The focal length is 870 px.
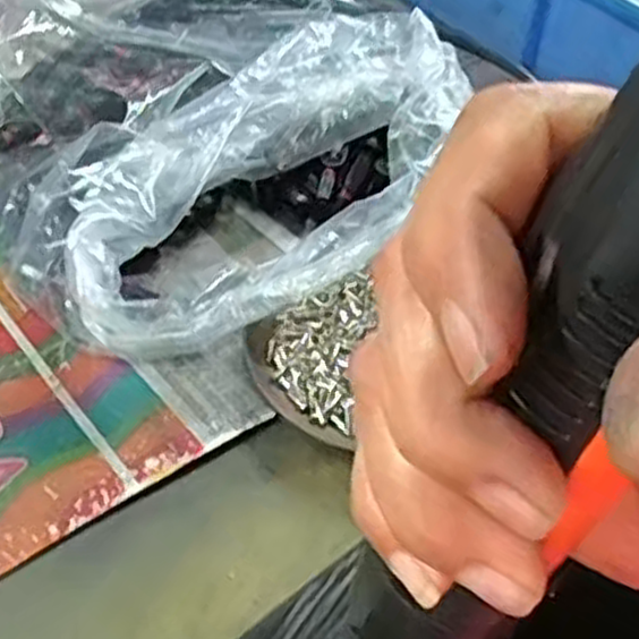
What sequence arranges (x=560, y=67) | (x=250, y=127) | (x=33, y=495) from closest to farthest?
1. (x=33, y=495)
2. (x=250, y=127)
3. (x=560, y=67)

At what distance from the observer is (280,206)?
42.4cm

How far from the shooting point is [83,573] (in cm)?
29.2

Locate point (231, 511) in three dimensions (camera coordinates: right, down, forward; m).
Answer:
(-0.031, 0.069, 0.310)

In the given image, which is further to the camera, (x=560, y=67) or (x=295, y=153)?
(x=560, y=67)

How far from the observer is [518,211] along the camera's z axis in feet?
0.41

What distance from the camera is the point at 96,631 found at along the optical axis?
0.916 feet

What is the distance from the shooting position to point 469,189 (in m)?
0.12

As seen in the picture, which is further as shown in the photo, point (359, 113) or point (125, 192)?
point (359, 113)

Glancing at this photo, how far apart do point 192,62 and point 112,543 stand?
9.81 inches

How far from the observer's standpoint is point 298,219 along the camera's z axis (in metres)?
0.42

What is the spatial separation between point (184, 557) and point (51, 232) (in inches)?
5.86

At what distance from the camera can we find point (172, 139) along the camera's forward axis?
397 mm

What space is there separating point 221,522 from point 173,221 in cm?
14.5

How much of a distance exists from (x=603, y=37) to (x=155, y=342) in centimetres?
29.1

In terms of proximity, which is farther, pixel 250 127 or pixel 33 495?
pixel 250 127

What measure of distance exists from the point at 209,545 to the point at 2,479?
81mm

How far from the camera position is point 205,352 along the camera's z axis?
35.9cm

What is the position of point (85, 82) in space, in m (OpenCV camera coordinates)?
(-0.116, -0.118, 0.429)

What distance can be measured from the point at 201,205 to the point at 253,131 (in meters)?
0.04

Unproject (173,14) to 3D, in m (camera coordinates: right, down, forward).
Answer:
(-0.080, -0.168, 0.477)

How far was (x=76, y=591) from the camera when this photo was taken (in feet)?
0.94

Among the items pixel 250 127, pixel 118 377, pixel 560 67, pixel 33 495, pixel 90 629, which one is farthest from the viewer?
pixel 560 67
